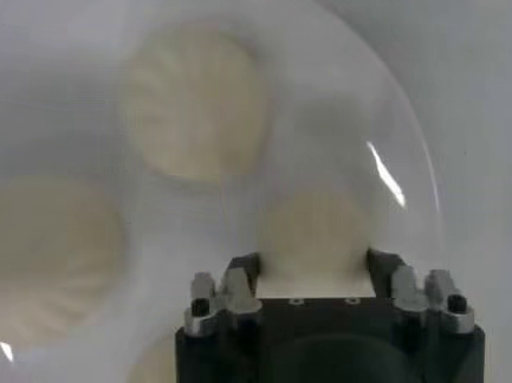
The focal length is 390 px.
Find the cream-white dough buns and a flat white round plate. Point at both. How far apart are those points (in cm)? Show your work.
Cream-white dough buns: at (195, 99), depth ≈ 22.4 cm
Flat white round plate: at (395, 149), depth ≈ 25.2 cm
Gap in the image plane ≈ 12.5 cm
Depth gap = 25.2 − 22.4 = 2.8 cm
Total distance = √(gap in the image plane² + depth gap²) = √(12.5² + 2.8²) = 12.8 cm
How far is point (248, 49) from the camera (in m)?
0.227
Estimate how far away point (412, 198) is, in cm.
26.0
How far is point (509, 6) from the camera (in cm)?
30.4
